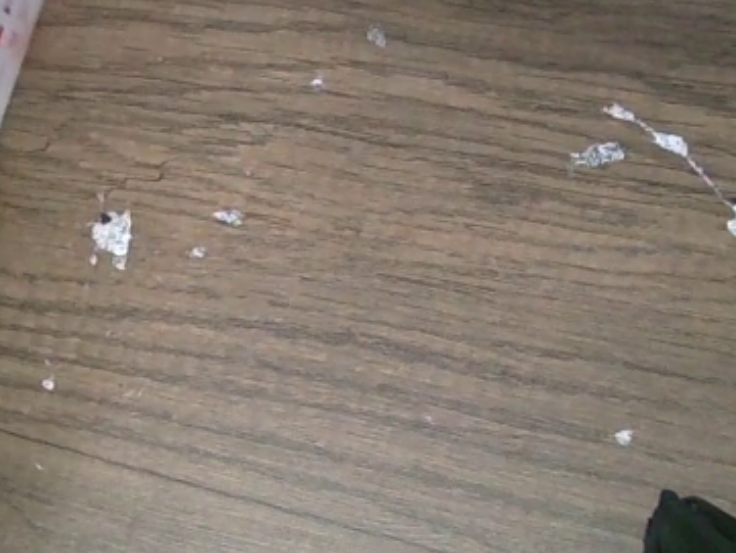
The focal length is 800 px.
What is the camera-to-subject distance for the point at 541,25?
0.807 feet

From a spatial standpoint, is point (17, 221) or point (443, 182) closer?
point (443, 182)

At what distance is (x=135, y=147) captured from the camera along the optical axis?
10.55 inches

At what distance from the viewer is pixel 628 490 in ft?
0.81

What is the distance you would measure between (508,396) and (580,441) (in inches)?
0.98

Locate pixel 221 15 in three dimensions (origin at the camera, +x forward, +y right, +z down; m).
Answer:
(0.261, -0.049, -0.088)

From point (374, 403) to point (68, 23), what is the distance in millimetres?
169

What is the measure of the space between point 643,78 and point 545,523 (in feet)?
0.45

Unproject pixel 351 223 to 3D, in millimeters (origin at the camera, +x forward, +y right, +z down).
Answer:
(258, -6, -17)

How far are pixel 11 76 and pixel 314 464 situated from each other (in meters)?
0.17

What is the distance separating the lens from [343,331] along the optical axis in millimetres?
259

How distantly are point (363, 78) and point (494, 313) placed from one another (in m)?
0.09

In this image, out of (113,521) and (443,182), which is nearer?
(443,182)

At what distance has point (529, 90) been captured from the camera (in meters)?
0.25

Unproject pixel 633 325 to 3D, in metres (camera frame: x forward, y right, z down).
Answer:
(0.246, 0.079, 0.015)

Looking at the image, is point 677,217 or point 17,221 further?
point 17,221

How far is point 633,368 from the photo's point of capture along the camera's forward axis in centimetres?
24.6

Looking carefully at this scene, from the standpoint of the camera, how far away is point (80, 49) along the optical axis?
0.27 metres

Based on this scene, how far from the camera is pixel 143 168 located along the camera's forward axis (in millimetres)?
268

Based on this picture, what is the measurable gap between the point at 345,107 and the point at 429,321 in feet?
0.24

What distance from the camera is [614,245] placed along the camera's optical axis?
24.5 centimetres
